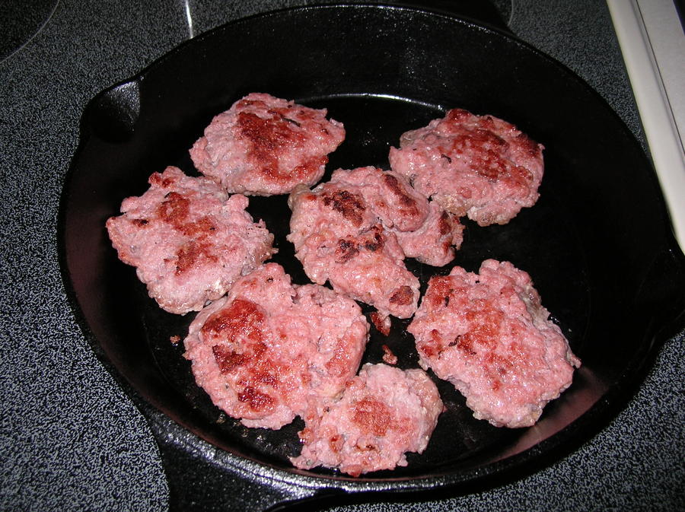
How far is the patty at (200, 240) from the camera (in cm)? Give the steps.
Endpoints: (148, 178), (233, 283)
Actual size: about 7.6 cm
Apparent size = sqrt((233 - 148)^2 + (283 - 178)^2) = 135 px
Focal length: about 710 px
Depth = focal length * actual size / apparent size = 710 * 7.6 / 135 = 40.0 cm
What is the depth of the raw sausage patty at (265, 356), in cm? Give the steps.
Endpoints: (214, 405), (345, 296)
Actual size: about 8.6 cm
Apparent size = sqrt((345 - 214)^2 + (405 - 296)^2) = 170 px
Depth = focal length * actual size / apparent size = 710 * 8.6 / 170 = 35.9 cm
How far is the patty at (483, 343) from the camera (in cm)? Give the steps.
Endpoints: (432, 277), (558, 397)
Actual size: about 8.9 cm
Apparent size = sqrt((558 - 432)^2 + (397 - 277)^2) = 174 px
Depth = focal length * actual size / apparent size = 710 * 8.9 / 174 = 36.3 cm
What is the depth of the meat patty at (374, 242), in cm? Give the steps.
Endpoints: (289, 197), (420, 292)
Actual size: about 9.1 cm
Apparent size = sqrt((420 - 289)^2 + (292 - 197)^2) = 162 px
Depth = focal length * actual size / apparent size = 710 * 9.1 / 162 = 39.9 cm
